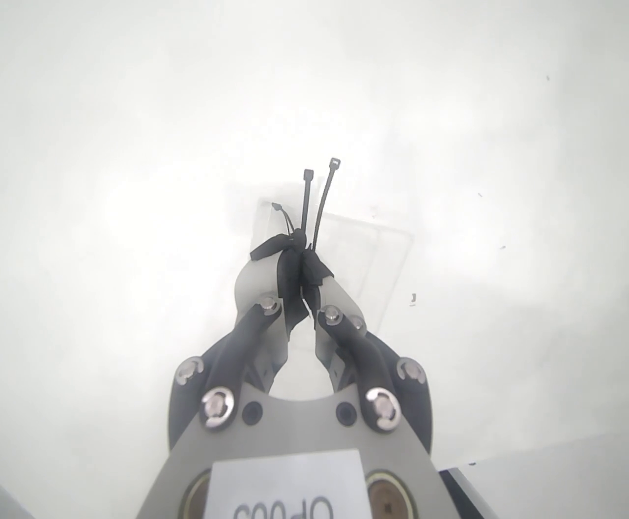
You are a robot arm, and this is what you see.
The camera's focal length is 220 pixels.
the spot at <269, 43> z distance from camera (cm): 14
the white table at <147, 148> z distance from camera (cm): 16
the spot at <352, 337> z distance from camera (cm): 8
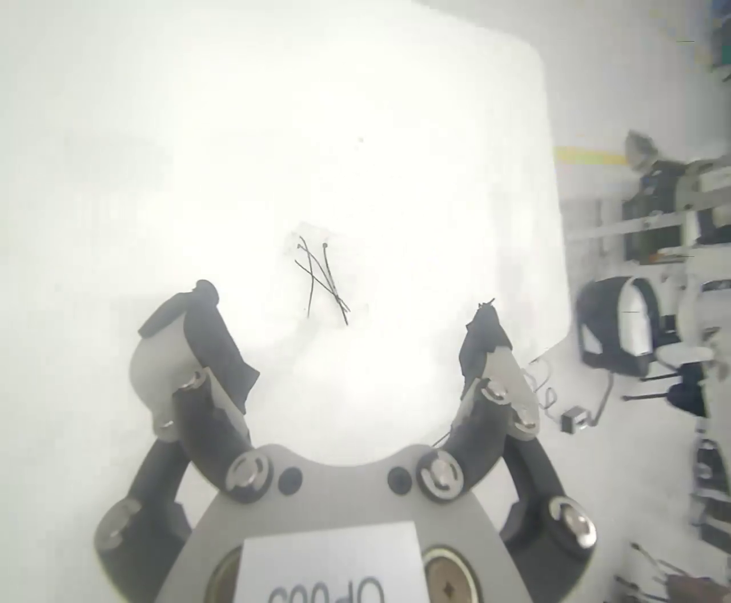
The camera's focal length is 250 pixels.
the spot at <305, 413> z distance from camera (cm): 29
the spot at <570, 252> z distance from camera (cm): 186
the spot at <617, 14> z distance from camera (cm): 214
